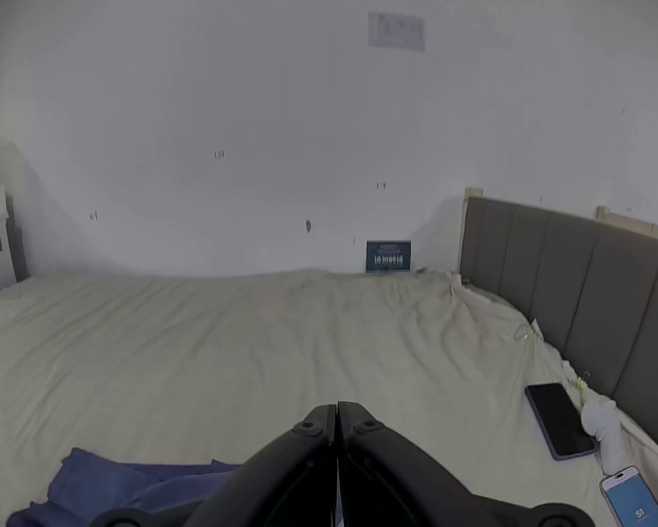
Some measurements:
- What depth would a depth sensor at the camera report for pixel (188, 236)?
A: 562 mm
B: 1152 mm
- B
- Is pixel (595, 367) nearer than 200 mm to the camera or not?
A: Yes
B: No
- B
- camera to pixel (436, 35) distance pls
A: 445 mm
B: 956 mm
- B
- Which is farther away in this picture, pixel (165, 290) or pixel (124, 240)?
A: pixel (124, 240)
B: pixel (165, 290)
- A
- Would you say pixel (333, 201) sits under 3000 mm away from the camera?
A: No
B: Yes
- B
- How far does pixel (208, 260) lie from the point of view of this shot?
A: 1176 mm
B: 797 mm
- A
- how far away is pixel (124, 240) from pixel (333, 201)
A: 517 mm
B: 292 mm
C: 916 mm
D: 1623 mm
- C
